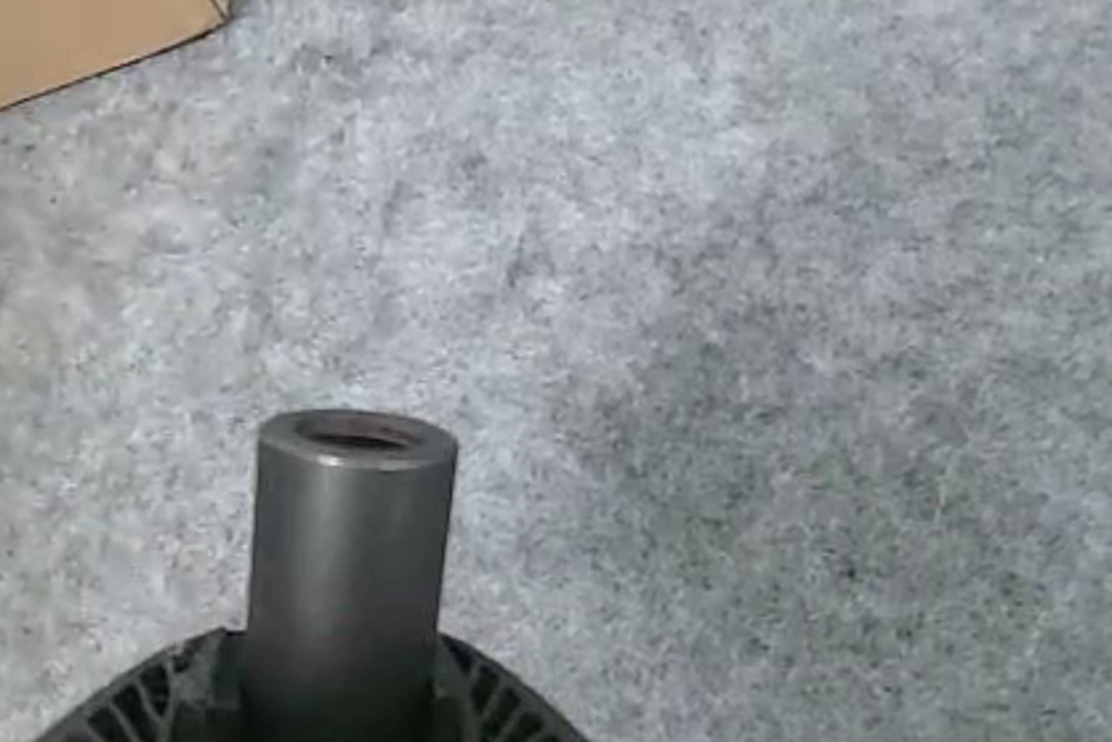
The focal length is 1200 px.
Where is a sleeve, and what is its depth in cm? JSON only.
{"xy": [352, 589], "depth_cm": 11.7}
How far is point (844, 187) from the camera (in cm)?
22.5
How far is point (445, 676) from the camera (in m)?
0.13
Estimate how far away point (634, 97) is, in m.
0.24
